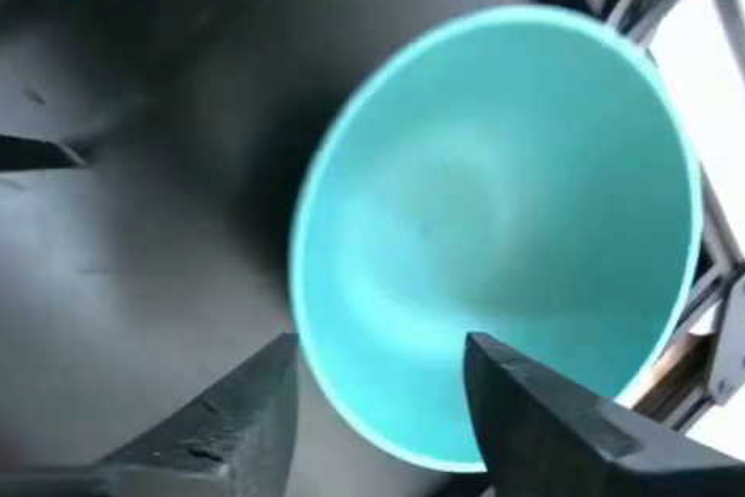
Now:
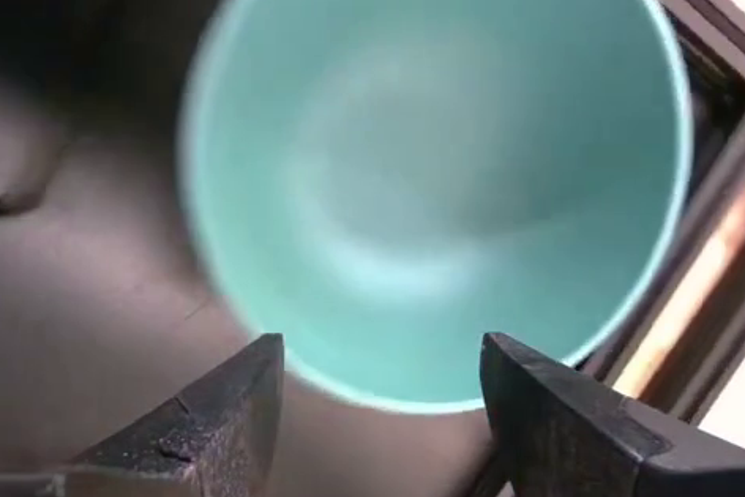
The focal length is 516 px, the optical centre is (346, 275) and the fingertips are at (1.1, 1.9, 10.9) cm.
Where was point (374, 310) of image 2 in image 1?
[385, 352]
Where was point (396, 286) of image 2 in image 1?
[404, 334]
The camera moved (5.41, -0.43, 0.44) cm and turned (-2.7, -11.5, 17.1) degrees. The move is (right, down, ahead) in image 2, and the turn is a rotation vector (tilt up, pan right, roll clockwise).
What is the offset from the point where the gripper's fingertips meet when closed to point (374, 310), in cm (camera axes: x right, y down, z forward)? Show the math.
Same point in image 1: (385, 352)
Lens distortion: small
Without the rotation = (385, 352) rotated by (2.7, 11.5, -17.1) degrees = (509, 299)
Parallax in x = 509 - 374 = 135 px
Pixels from centre = 509 - 346 = 163 px
Depth = (focal length · move right - pixels from centre · move ahead) / parallax = (516 · 5.41 - 163 · 0.44) / 135 = (2791.56 - 71.72) / 135 = 2719.84 / 135 = 20.1 cm
Right of the camera = (x - centre x) · depth / focal length = (374 - 346) · 20.1 / 516 = 1.1 cm
Down from the camera = (y - centre y) · depth / focal length = (310 - 275) · 20.1 / 516 = 1.4 cm
Offset = (right, down, depth) - fingertips = (1.1, 1.4, 20.1) - (1.1, 1.9, 10.9) = (0.0, -0.5, 9.2) cm
Would the fingertips close on that exact spot? no
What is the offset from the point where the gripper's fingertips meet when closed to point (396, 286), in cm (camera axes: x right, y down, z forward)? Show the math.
Same point in image 1: (404, 334)
Lens distortion: small
Without the rotation = (404, 334) rotated by (2.7, 11.5, -17.1) degrees = (523, 276)
Parallax in x = 523 - 396 = 127 px
Pixels from centre = 523 - 346 = 177 px
Depth = (focal length · move right - pixels from centre · move ahead) / parallax = (516 · 5.41 - 177 · 0.44) / 127 = (2791.56 - 77.88) / 127 = 2713.68 / 127 = 21.4 cm
Right of the camera = (x - centre x) · depth / focal length = (396 - 346) · 21.4 / 516 = 2.1 cm
Down from the camera = (y - centre y) · depth / focal length = (286 - 275) · 21.4 / 516 = 0.5 cm
Offset = (right, down, depth) - fingertips = (2.1, 0.5, 21.4) - (1.1, 1.9, 10.9) = (1.0, -1.4, 10.5) cm
Would the fingertips close on that exact spot? no
